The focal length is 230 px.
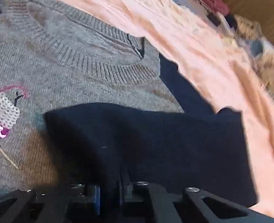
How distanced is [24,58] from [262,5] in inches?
70.61

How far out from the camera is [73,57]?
19.3 cm

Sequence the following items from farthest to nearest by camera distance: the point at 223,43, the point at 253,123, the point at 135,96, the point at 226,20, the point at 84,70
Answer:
the point at 226,20
the point at 223,43
the point at 253,123
the point at 135,96
the point at 84,70

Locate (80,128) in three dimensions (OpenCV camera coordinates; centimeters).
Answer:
(-3.4, 1.0, 13.5)

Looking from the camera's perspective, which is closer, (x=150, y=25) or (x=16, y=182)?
(x=16, y=182)

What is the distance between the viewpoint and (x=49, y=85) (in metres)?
0.161

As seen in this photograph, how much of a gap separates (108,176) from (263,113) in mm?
496

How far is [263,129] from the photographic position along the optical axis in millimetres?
470

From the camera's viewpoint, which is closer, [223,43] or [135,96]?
[135,96]

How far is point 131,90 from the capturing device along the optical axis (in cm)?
22.3

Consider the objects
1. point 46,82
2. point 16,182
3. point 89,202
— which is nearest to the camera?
point 89,202

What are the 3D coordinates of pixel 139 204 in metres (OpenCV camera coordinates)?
(0.002, 0.040, 0.095)

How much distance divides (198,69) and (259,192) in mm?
219

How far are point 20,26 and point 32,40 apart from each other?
0.018 metres

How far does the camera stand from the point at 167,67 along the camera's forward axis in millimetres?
294

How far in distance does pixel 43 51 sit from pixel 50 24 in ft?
0.134

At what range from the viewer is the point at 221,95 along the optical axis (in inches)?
15.06

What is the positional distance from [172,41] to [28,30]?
24.8 centimetres

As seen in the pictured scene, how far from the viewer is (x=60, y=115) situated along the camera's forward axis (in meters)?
0.140

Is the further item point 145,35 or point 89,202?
point 145,35

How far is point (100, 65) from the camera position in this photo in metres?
0.211

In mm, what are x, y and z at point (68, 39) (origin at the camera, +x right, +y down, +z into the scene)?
(-62, -67, 201)

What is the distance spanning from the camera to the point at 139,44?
280mm
